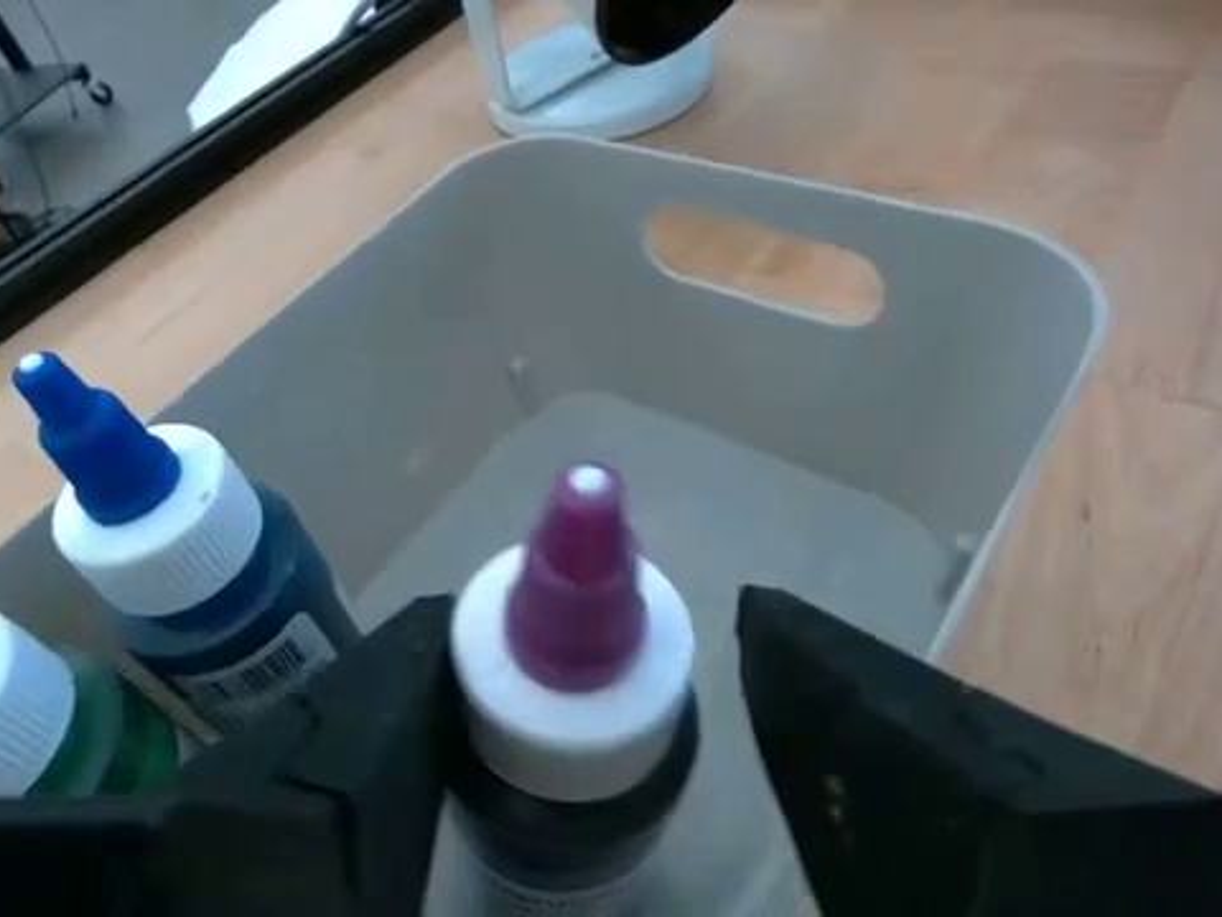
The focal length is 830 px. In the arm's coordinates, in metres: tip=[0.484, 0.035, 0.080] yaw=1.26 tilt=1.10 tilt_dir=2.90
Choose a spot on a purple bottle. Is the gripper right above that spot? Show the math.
Purple bottle: pixel (574, 638)
Where the gripper would land: (623, 838)
Gap right in the picture: about -0.002 m
Gap up in the picture: about -0.017 m (as if seen from straight overhead; perspective puts the point's pixel above the landing spot)
Picture right, in the arm's axes = (cos(yaw), sin(yaw)) = (cos(1.26), sin(1.26)) = (0.306, 0.952)
Picture up, in the arm's axes = (-sin(yaw), cos(yaw)) = (-0.952, 0.306)
Move = gap right * picture right + gap up * picture up = -0.002 * (0.306, 0.952) + (-0.017) * (-0.952, 0.306) = (0.016, -0.007) m
Goal = tip + move = (0.484, 0.035) + (0.016, -0.007) = (0.500, 0.028) m
Distance to move = sqrt(0.016^2 + (-0.007)^2) = 0.017 m
Lined up (within 0.02 m)? 0.017 < 0.02, so yes
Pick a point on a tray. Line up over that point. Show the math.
Tray: pixel (1019, 281)
Where the gripper would land: (623, 838)
Gap right in the picture: about 0.083 m
Gap up in the picture: about 0.066 m
Picture right, in the arm's axes = (cos(yaw), sin(yaw)) = (cos(1.26), sin(1.26)) = (0.306, 0.952)
Picture up, in the arm's axes = (-sin(yaw), cos(yaw)) = (-0.952, 0.306)
Move = gap right * picture right + gap up * picture up = 0.083 * (0.306, 0.952) + 0.066 * (-0.952, 0.306) = (-0.037, 0.099) m
Goal = tip + move = (0.484, 0.035) + (-0.037, 0.099) = (0.447, 0.134) m
Distance to move = sqrt((-0.037)^2 + 0.099^2) = 0.106 m
Lined up before the move (within 0.02 m)? 0.106 >= 0.02, so no
